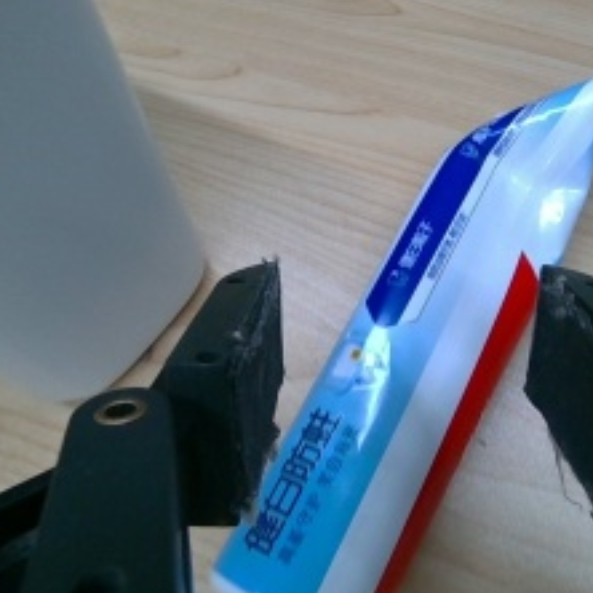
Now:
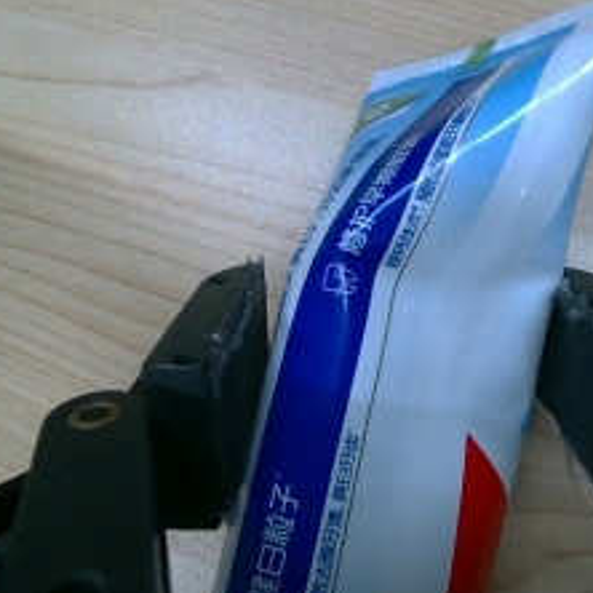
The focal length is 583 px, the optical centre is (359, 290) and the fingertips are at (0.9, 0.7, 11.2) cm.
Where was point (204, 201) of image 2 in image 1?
[373, 168]
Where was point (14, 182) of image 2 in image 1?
[263, 152]
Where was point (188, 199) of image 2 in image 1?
[363, 166]
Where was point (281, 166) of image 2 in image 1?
[419, 155]
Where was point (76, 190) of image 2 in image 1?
[298, 158]
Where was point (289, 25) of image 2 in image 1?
[428, 91]
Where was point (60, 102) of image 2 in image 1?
[293, 118]
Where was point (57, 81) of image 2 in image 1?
[292, 108]
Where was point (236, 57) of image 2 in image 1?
[396, 103]
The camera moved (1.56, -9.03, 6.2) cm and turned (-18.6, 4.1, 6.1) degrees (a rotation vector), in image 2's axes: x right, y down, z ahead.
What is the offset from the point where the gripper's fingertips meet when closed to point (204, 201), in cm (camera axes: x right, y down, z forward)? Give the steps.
Match in image 1: (373, 168)
Lens distortion: small
With the camera's turn undone = (373, 168) rotated by (18.6, -4.1, -6.1) degrees = (304, -51)
Shift in y = -51 − 201 = -252 px
Pixels from centre = -51 − 290 = -341 px
Depth = (focal length × move down − pixels from centre × move ahead) ÷ shift = (583 × (-9.03) − (-341) × 6.2) ÷ (-252) = (-5264.49 − (-2114.2)) ÷ (-252) = -3150.29 ÷ (-252) = 12.5 cm
Right of the camera = (x − centre x) × depth ÷ focal length = (204 − 359) × 12.5 ÷ 583 = -3.3 cm
Down from the camera = (y − centre y) × depth ÷ focal length = (201 − 290) × 12.5 ÷ 583 = -1.9 cm
From the fingertips = (right, down, depth) − fingertips = (-3.3, -1.9, 12.5) − (0.9, 0.7, 11.2) = (-4.2, -2.6, 1.3) cm
Is that point where the fingertips would close? no
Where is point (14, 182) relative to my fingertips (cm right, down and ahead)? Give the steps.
Match in image 1: (263, 152)
Lens distortion: small
With the camera's turn undone = (263, 152) rotated by (18.6, -4.1, -6.1) degrees = (174, -61)
Shift in y = -61 − 182 = -243 px
Pixels from centre = -61 − 290 = -351 px
Depth = (focal length × move down − pixels from centre × move ahead) ÷ shift = (583 × (-9.03) − (-351) × 6.2) ÷ (-243) = (-5264.49 − (-2176.2)) ÷ (-243) = -3088.29 ÷ (-243) = 12.7 cm
Right of the camera = (x − centre x) × depth ÷ focal length = (14 − 359) × 12.7 ÷ 583 = -7.5 cm
Down from the camera = (y − centre y) × depth ÷ focal length = (182 − 290) × 12.7 ÷ 583 = -2.4 cm
From the fingertips = (right, down, depth) − fingertips = (-7.5, -2.4, 12.7) − (0.9, 0.7, 11.2) = (-8.4, -3.1, 1.5) cm
Is that point where the fingertips would close? no
